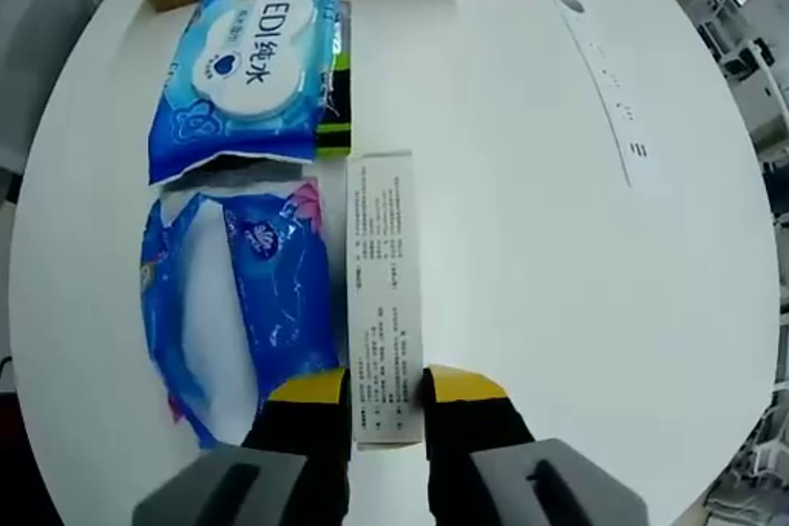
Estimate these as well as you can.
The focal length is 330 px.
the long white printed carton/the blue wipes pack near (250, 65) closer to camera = long white printed carton
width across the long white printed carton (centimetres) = 2.7
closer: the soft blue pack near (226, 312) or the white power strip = soft blue pack
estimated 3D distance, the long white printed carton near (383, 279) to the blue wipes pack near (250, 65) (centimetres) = 14.6
